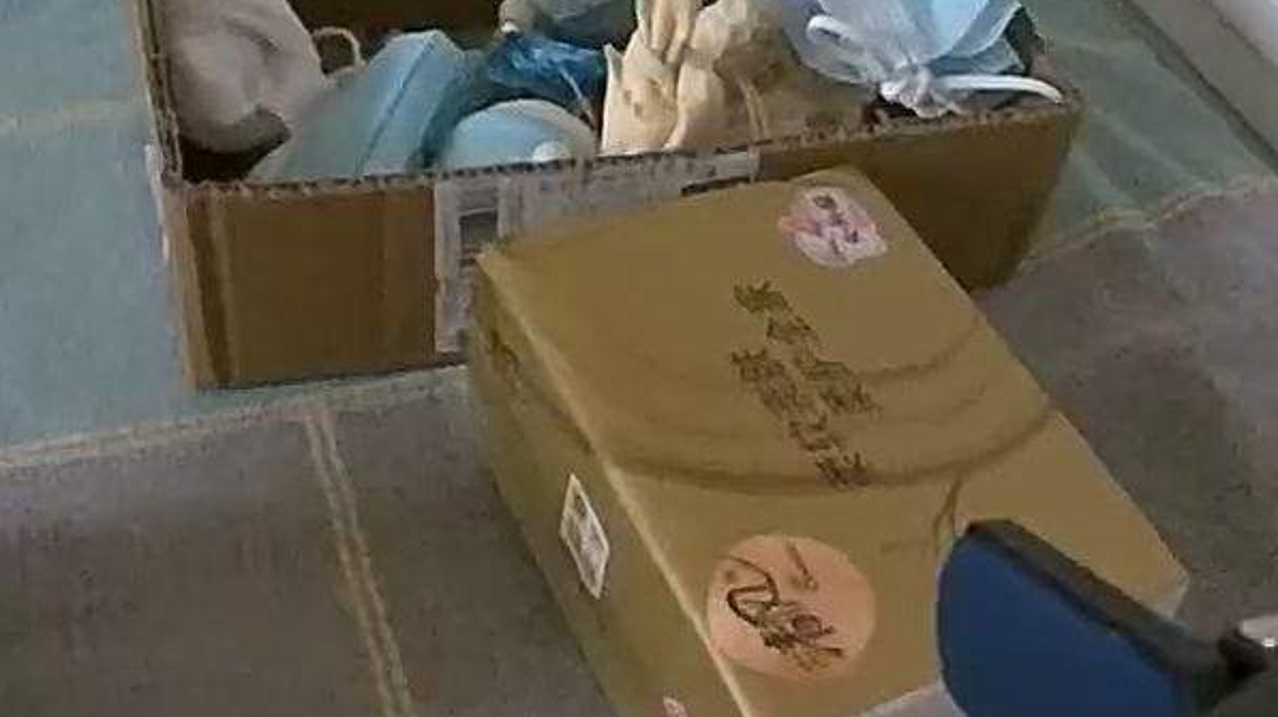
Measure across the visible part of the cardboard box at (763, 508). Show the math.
Actual span ≈ 10.5 cm
Edges: (564, 610), (1029, 373)
Apparent span = √((1029 - 564)² + (610 - 373)²) = 522 px
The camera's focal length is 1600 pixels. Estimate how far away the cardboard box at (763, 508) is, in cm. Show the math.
Distance = focal length × actual span / apparent span = 1600 × 10.5 / 522 = 32.2 cm
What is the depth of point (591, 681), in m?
0.32
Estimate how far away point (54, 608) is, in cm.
33.2
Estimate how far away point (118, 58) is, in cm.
48.5
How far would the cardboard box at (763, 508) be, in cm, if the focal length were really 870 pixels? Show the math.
Distance = focal length × actual span / apparent span = 870 × 10.5 / 522 = 17.5 cm
